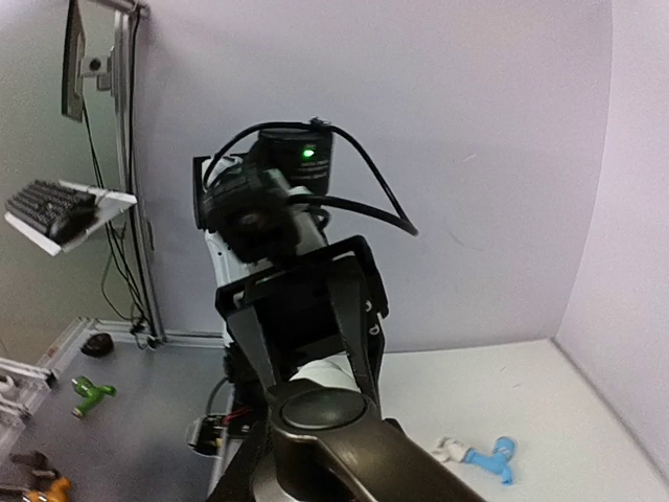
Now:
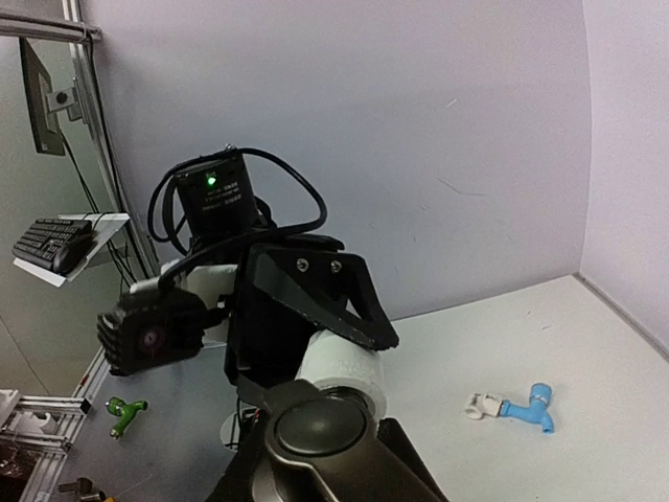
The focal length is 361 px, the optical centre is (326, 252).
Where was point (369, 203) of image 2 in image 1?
[373, 237]
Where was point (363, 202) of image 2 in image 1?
[367, 235]
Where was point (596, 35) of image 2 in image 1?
[617, 118]
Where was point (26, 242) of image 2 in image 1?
[22, 200]
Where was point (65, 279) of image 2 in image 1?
[60, 249]
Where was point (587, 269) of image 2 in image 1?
[564, 336]
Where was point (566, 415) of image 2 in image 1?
[525, 471]
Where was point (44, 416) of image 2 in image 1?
[4, 379]
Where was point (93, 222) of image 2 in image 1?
[97, 197]
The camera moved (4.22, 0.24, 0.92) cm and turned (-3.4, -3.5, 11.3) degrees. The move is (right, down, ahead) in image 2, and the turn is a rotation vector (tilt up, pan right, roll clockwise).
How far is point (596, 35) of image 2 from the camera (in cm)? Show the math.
Match in image 1: (617, 118)
Lens distortion: too large to triangulate
Estimated depth ≈ 54.1 cm
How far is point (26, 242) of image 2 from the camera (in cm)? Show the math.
Match in image 1: (22, 200)
Lens distortion: too large to triangulate
Estimated depth ≈ 72.4 cm
